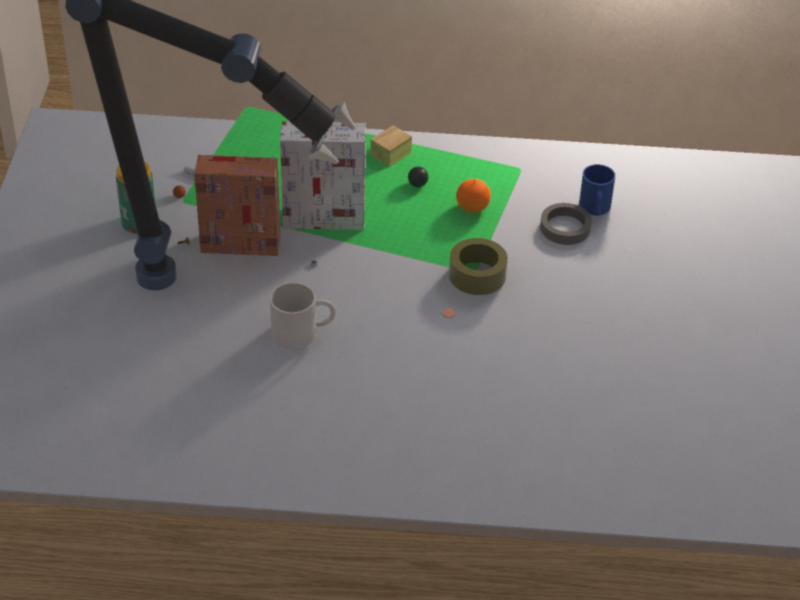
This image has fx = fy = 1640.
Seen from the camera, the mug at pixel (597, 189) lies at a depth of 10.7 ft.
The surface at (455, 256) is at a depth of 10.2 ft.
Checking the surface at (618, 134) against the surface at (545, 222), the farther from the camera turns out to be the surface at (618, 134).
